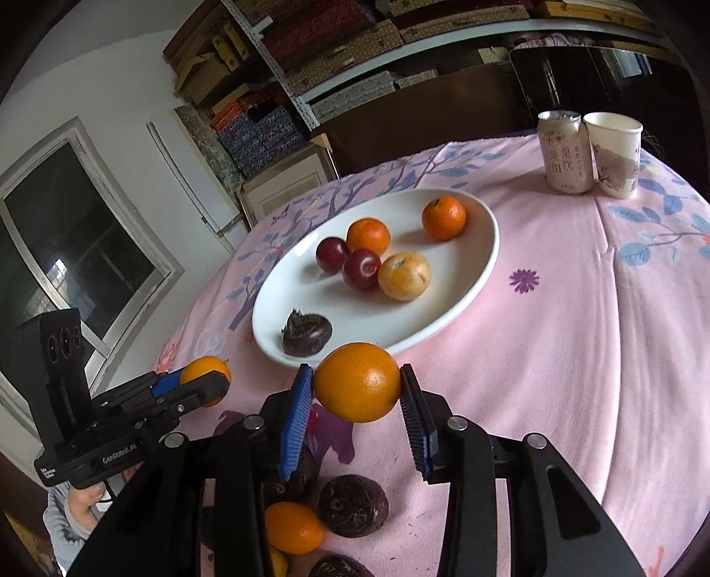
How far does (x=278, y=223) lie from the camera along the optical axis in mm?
603

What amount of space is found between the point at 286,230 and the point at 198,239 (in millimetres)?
1039

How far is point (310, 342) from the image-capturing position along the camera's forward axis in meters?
0.21

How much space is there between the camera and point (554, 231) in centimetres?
20.1

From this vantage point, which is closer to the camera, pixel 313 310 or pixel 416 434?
pixel 416 434

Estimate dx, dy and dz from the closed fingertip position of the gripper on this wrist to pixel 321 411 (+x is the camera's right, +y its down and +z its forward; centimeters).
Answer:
(-2.8, 4.6, 6.6)

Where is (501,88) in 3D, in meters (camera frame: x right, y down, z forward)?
(0.530, -0.785, 0.662)

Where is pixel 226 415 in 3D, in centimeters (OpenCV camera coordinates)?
(-13.2, 11.4, 23.9)

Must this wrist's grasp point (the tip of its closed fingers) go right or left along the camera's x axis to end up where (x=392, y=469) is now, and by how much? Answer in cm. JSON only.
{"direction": "right", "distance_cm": 2.1}

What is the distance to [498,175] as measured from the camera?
1.022 ft

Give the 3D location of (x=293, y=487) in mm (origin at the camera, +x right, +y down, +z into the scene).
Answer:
(-40, 116, 140)

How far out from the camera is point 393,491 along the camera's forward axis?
13.1cm

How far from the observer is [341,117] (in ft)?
3.26

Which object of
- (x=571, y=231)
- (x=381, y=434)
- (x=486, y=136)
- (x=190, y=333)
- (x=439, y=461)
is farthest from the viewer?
(x=486, y=136)

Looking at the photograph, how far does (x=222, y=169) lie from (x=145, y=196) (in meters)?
0.51

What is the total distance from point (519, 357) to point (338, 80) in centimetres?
122.0

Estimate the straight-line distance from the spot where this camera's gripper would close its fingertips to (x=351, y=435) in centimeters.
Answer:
6.8

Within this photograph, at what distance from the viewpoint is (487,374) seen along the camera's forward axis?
0.510ft

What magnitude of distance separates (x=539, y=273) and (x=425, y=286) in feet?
0.32

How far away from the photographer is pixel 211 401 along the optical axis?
0.15 meters

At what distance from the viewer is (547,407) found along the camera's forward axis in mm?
120

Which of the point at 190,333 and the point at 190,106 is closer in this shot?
the point at 190,333

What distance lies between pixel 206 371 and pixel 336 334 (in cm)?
11.5

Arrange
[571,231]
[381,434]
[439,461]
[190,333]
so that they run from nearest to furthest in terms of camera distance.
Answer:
[439,461] → [381,434] → [571,231] → [190,333]

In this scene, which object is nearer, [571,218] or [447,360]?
[447,360]

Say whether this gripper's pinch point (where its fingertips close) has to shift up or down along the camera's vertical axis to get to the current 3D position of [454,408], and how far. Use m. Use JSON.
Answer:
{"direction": "down", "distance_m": 0.029}

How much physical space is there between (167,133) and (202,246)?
2.307 ft
